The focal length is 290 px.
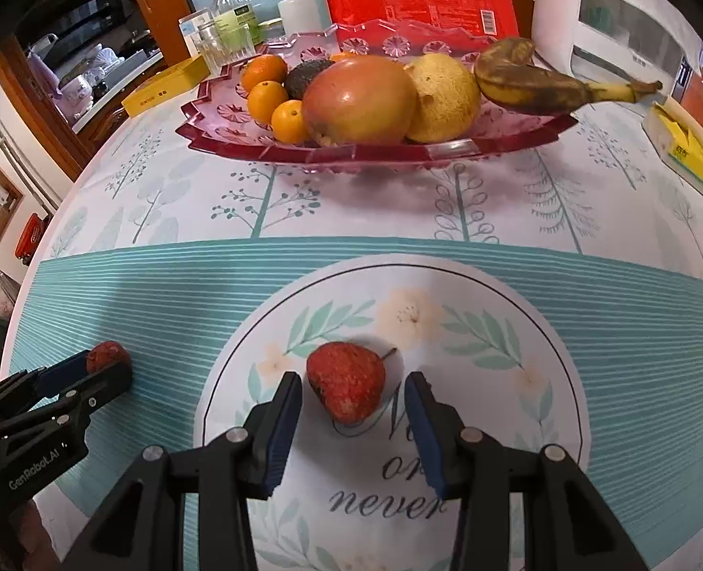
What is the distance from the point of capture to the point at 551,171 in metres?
0.178

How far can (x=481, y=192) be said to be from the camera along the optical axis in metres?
0.172

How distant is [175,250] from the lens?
7.22 inches

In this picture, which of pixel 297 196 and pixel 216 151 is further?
pixel 297 196

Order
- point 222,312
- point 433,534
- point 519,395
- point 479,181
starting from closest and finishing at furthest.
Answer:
1. point 433,534
2. point 519,395
3. point 222,312
4. point 479,181

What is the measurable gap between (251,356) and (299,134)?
14.1 centimetres

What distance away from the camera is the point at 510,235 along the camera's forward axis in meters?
0.154

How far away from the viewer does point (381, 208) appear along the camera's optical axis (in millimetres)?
173

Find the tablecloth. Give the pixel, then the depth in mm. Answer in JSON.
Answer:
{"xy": [518, 319], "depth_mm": 131}

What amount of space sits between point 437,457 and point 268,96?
22.3cm

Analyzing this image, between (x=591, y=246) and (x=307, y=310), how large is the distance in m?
0.186

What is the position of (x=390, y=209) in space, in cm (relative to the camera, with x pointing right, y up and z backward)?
(2.3, 4.6, -17.2)

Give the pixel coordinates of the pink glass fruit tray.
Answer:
(236, 136)

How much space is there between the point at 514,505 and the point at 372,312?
122 mm

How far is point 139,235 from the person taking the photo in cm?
20.0

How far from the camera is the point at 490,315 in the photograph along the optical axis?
134 mm

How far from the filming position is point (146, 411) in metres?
0.131

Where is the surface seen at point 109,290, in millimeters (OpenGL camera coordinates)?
(-200, 0, -179)

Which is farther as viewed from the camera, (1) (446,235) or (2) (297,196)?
(2) (297,196)
